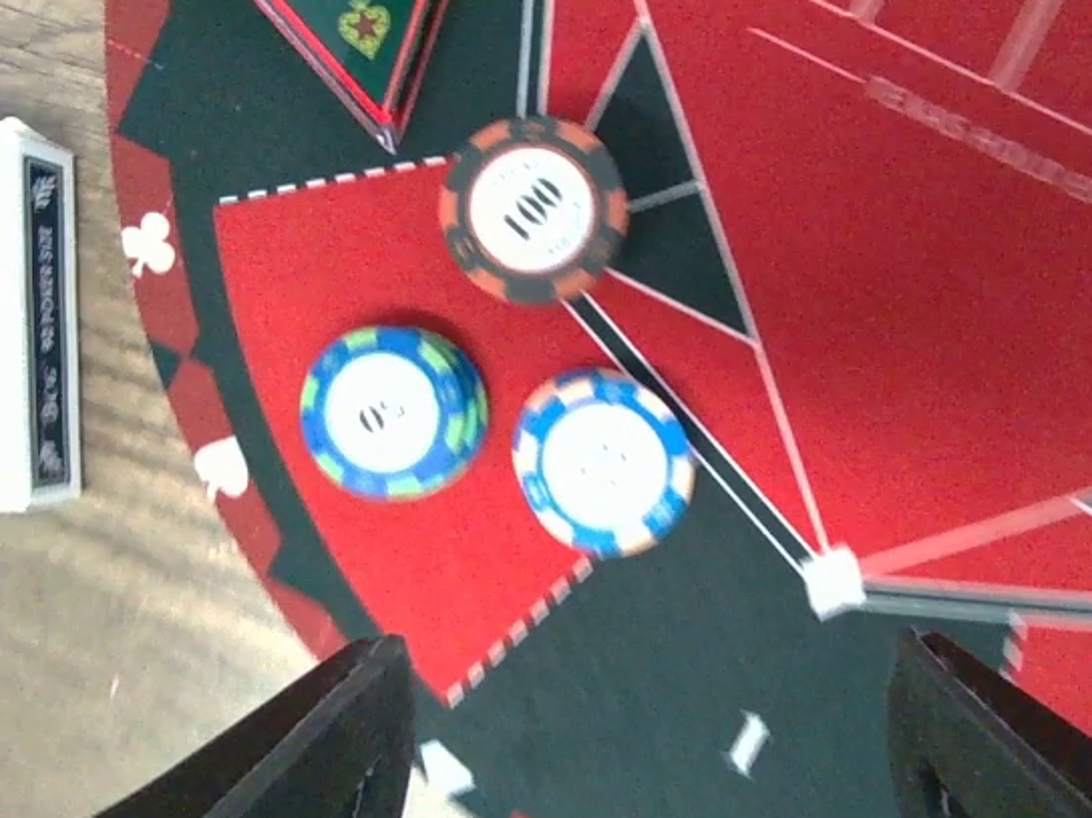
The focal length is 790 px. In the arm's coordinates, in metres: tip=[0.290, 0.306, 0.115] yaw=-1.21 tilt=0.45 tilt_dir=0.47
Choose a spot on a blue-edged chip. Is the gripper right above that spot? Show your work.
Blue-edged chip: at (604, 459)
Spot straight below the gripper: (671, 543)
Offset right in the image ≈ -0.015 m
Offset up in the image ≈ 0.022 m
Image right, in the arm's axes = (cos(yaw), sin(yaw)) = (cos(-1.21), sin(-1.21)) = (0.353, -0.936)
Image up, in the arm's axes = (-sin(yaw), cos(yaw)) = (0.936, 0.353)
Move = offset right · image right + offset up · image up = -0.015 · (0.353, -0.936) + 0.022 · (0.936, 0.353) = (0.015, 0.022) m
New position = tip + move = (0.290, 0.306) + (0.015, 0.022) = (0.305, 0.328) m
Distance to move = √(0.015² + 0.022²) = 0.027 m
Lined up (within 0.02 m)? 0.027 ≥ 0.02, so no
